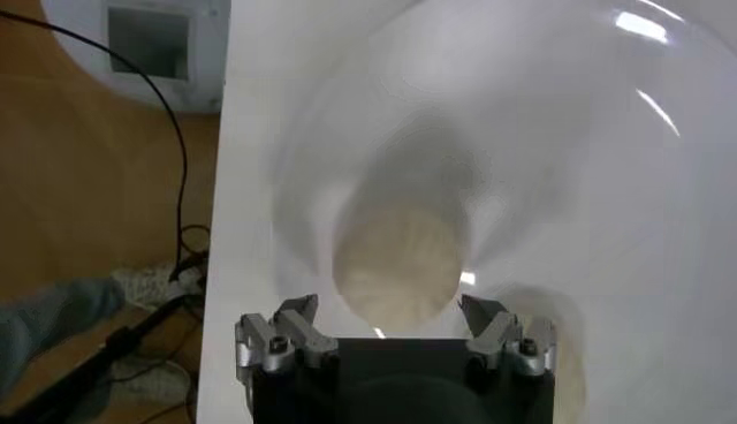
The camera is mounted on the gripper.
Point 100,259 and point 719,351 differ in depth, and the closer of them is point 719,351.
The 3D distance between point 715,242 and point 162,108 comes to 1.168 metres.
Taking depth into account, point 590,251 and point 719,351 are 0.109 metres apart.
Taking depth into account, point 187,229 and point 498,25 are 1.026 metres apart.
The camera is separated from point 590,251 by 0.252 metres.
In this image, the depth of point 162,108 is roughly 1.035 metres.
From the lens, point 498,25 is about 0.229 metres away.
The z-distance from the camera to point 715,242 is 0.243 metres.
